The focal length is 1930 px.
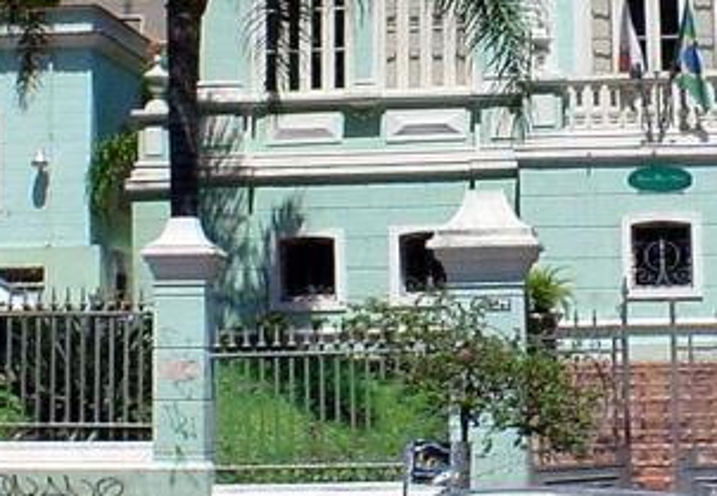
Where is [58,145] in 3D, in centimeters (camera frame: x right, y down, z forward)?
(-466, -159, 3033)

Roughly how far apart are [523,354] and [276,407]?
2.28 m

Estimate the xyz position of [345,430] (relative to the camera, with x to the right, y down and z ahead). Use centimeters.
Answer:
(-10, 146, 1569)

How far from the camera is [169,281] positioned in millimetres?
15692

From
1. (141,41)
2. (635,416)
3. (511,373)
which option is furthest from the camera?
(141,41)

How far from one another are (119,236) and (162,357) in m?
15.4

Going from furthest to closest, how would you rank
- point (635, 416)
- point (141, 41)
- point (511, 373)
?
point (141, 41), point (635, 416), point (511, 373)

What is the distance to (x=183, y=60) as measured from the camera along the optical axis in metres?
18.8

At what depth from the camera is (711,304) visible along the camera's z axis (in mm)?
24093

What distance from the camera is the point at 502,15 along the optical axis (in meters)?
18.2

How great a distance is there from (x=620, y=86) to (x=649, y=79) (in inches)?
16.2

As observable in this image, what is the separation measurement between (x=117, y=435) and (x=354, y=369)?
207cm

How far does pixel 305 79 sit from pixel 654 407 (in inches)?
355

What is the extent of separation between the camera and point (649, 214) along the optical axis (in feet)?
79.3

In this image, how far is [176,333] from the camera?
15.7 meters

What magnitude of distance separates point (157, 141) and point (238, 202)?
1445 mm

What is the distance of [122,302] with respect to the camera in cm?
1637

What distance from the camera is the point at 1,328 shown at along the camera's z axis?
16.2 meters

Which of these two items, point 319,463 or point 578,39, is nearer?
point 319,463

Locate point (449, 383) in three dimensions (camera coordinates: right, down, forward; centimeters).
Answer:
(68, 100, 1434)

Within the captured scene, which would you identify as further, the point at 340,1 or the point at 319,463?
the point at 340,1

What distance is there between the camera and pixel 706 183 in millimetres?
24154
